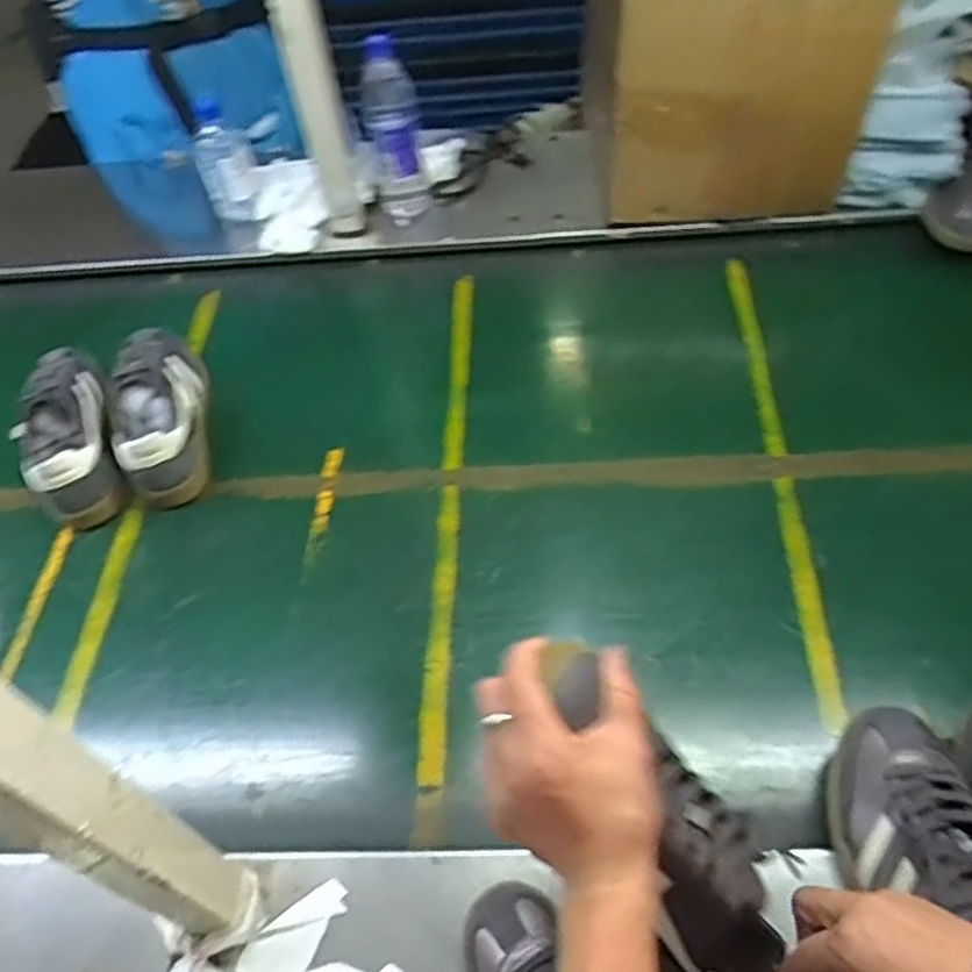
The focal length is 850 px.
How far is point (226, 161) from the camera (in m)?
1.128
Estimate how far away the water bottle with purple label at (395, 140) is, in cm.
112.4
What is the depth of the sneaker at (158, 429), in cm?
97.2
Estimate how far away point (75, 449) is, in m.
0.911
